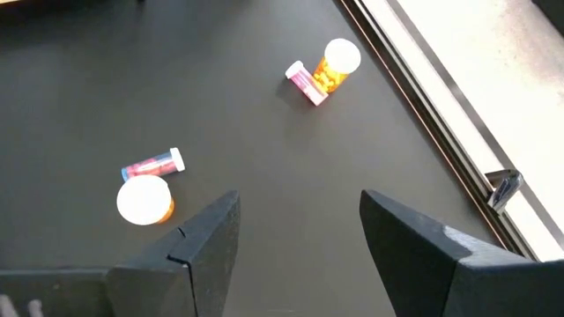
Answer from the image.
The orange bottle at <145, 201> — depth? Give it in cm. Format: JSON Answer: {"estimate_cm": 26.2}
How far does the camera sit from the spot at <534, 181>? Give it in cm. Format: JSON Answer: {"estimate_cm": 143.3}
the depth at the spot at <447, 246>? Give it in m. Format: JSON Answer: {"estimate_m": 0.063}
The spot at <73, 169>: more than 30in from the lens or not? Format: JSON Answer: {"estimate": false}
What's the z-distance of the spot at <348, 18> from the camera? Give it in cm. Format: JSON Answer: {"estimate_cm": 45.7}
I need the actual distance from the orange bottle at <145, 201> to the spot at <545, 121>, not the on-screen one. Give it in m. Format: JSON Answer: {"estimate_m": 2.049}
